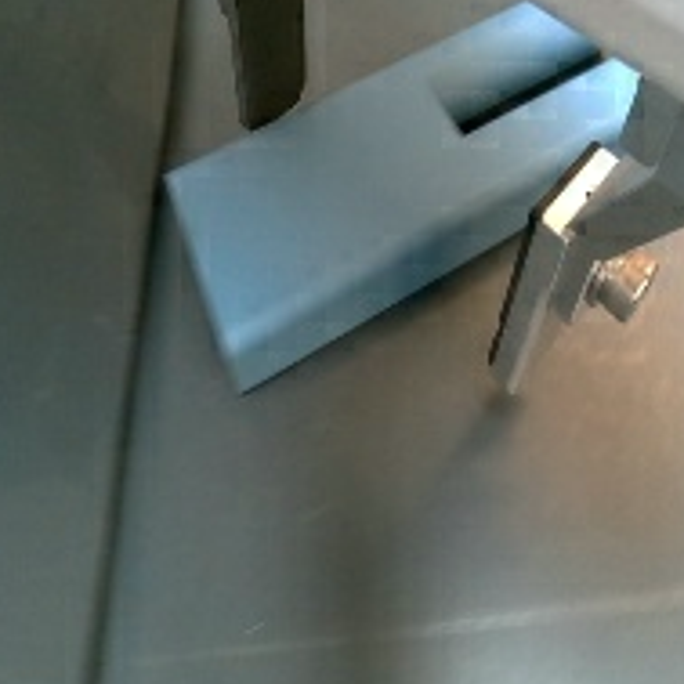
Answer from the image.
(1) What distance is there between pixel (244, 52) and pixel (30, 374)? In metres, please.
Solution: about 0.086 m
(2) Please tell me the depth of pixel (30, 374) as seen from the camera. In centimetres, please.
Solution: about 12.3 cm
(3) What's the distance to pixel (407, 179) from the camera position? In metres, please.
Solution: about 0.148 m
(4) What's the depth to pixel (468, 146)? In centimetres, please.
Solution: about 15.2 cm
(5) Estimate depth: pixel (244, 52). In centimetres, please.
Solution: about 15.9 cm
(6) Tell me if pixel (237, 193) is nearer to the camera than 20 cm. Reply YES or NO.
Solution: YES
